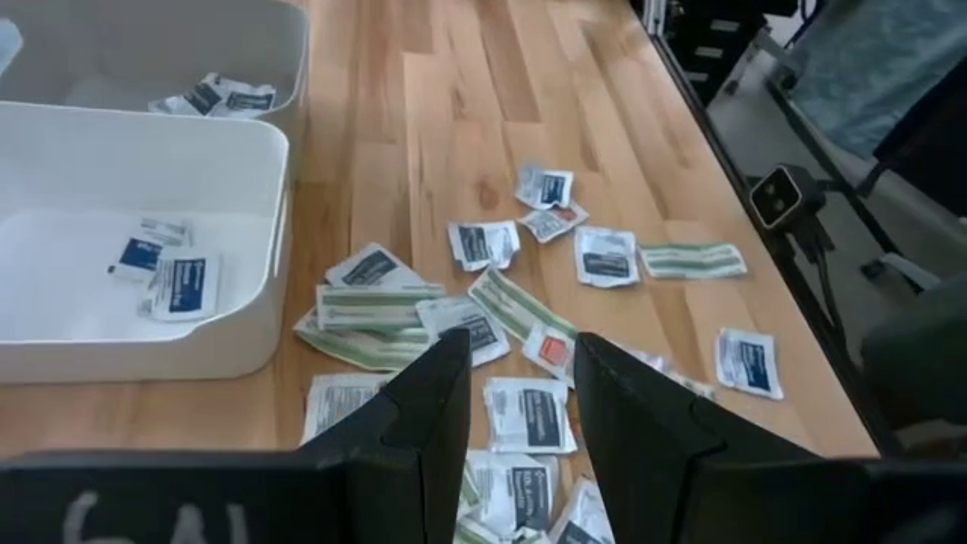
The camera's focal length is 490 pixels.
Distance from the claw tips to the green-and-white strip at pixel x=519, y=310 is estimated at 23.5 centimetres.
Distance from the claw tips to the small white sachet at pixel x=606, y=259 is estimated at 29.3 centimetres.
